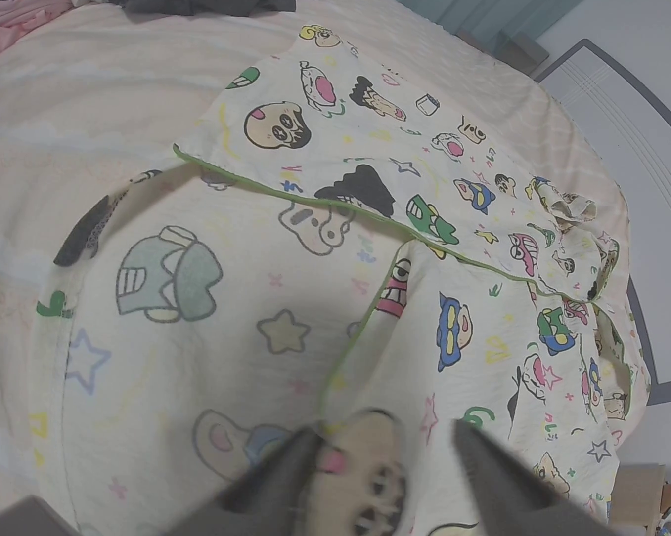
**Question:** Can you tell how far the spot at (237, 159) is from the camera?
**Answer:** About 14 cm.

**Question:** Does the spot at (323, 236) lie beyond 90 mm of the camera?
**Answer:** Yes.

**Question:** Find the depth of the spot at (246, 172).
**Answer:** About 14 cm.

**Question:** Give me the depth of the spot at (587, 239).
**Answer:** About 27 cm.

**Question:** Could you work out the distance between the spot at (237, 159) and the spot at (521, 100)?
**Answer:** About 73 cm.

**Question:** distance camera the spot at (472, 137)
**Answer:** About 27 cm.

